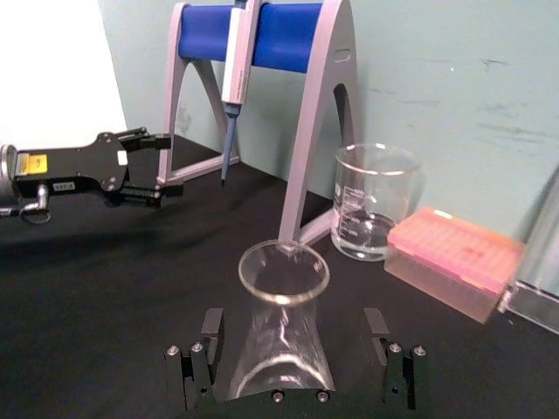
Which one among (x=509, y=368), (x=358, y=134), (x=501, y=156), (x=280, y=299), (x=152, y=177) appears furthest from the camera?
(x=152, y=177)

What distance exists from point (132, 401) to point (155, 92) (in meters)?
0.761

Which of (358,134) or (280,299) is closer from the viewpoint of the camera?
(280,299)

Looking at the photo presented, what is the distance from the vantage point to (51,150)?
0.337 m

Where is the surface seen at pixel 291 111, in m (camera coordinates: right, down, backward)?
(0.022, -0.157, -0.547)

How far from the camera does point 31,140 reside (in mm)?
902

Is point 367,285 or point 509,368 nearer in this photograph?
point 509,368

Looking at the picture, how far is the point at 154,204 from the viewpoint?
343 millimetres

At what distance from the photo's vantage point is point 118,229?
46.6 centimetres

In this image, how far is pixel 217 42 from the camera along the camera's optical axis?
0.452 m

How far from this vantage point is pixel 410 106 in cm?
40.6

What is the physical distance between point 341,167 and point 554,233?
22.3 centimetres

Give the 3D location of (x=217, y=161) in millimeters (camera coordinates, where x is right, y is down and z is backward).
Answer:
(-113, -91, -655)

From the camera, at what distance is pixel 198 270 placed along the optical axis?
39.5 cm

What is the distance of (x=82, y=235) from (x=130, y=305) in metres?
0.167

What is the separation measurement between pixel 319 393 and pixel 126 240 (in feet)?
1.304

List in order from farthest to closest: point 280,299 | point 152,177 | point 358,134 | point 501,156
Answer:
point 152,177 > point 358,134 > point 501,156 > point 280,299

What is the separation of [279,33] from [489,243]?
31.8 cm

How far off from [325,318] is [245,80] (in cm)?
28.3

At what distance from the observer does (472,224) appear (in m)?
0.386

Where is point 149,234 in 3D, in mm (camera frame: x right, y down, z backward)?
(-169, 33, -456)

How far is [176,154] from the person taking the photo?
28.45 inches
